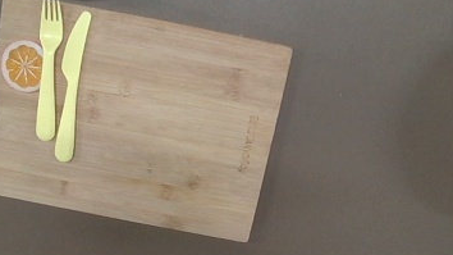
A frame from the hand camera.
Say whether the cutting board located at [179, 100] appears up or down from the orange located at [22, 60] in the image.
Answer: down
The cutting board located at [179, 100]: which way does the orange located at [22, 60] have to move to get there, right or left?
Answer: right
Does the orange located at [22, 60] have a width above 2 cm? Write 1 for yes and 0 for no.
Answer: 1
